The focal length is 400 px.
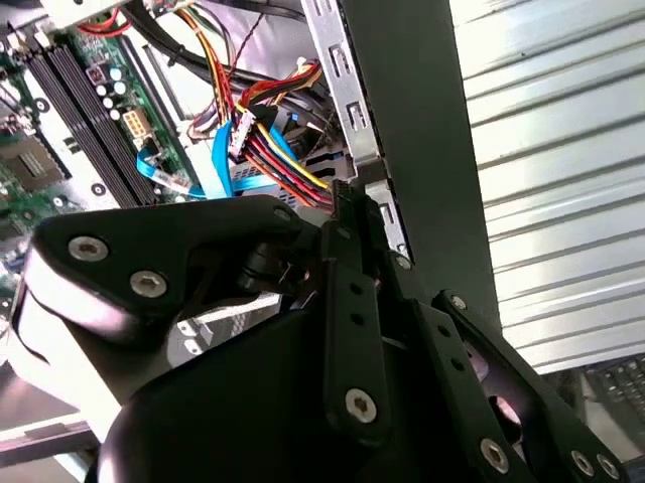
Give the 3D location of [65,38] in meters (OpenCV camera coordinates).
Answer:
(-0.179, -0.140, 0.275)

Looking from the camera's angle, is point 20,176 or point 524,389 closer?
point 524,389

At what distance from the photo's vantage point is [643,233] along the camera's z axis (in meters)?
0.386

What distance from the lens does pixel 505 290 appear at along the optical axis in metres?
0.421

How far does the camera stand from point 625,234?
0.387 metres

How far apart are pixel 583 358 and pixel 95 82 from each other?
22.55 inches

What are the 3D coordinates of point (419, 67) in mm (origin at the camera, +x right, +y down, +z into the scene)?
(36, -63, 145)

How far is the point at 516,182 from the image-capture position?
0.358 meters

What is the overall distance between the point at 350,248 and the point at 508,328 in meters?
0.397

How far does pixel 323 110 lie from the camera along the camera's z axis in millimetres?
254

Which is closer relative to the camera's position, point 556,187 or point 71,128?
point 71,128

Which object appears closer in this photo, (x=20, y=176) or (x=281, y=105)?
(x=281, y=105)

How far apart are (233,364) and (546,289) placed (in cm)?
43.6

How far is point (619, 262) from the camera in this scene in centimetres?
40.2

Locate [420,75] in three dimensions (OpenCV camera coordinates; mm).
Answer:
(37, -61, 147)

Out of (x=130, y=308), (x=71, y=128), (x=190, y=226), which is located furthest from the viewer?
(x=71, y=128)

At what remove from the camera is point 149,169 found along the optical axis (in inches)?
10.93

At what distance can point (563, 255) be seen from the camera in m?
0.399

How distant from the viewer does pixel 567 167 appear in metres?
0.350

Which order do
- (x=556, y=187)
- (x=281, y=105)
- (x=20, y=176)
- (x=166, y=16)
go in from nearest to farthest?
(x=281, y=105), (x=166, y=16), (x=20, y=176), (x=556, y=187)

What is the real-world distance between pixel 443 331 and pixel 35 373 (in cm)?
9.0
